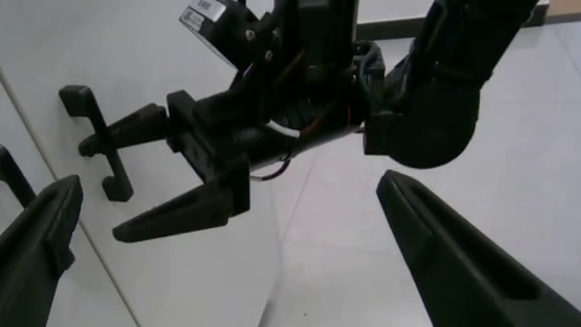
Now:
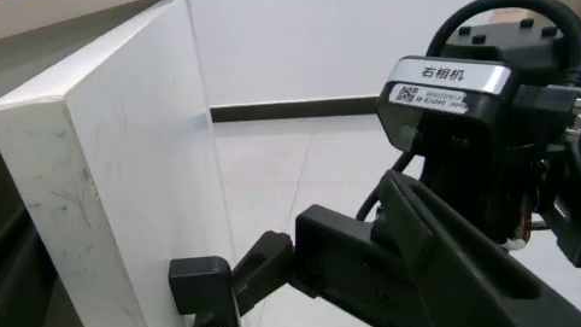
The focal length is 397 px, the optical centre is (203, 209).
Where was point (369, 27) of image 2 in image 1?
out of view
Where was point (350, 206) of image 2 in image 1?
hidden
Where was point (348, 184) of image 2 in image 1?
hidden
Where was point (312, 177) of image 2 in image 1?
hidden
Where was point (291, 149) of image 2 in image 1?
hidden
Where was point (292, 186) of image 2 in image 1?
hidden
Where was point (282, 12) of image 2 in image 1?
out of view
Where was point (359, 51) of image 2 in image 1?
out of view
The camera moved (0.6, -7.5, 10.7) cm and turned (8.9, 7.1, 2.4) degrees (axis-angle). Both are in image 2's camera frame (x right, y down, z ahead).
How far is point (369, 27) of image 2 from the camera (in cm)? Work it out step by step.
In image 1: out of view, so can't triangulate
Estimated depth ≈ 151.3 cm
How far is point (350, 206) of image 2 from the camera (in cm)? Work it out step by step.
In image 1: hidden, so can't triangulate
Estimated depth ≈ 125.7 cm
